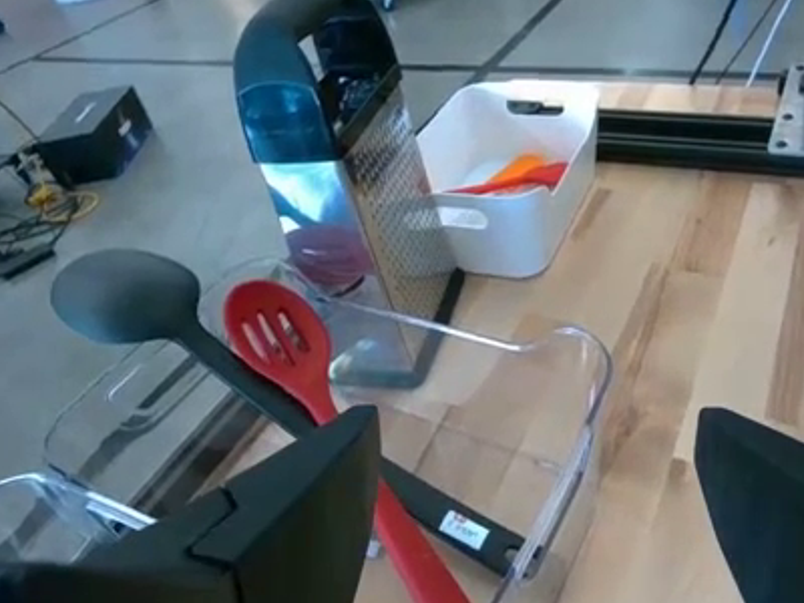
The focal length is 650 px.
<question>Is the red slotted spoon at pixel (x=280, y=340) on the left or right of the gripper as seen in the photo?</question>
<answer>left</answer>
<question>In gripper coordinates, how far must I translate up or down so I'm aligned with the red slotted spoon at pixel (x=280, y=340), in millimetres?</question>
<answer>90 down</answer>
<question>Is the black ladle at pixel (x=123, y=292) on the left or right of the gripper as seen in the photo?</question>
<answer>left</answer>
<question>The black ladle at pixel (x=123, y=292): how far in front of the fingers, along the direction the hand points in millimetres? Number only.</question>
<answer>268</answer>
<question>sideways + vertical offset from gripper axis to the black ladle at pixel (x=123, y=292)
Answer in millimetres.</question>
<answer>222 left; 60 down</answer>
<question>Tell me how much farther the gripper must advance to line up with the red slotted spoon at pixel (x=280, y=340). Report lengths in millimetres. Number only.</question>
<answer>267</answer>
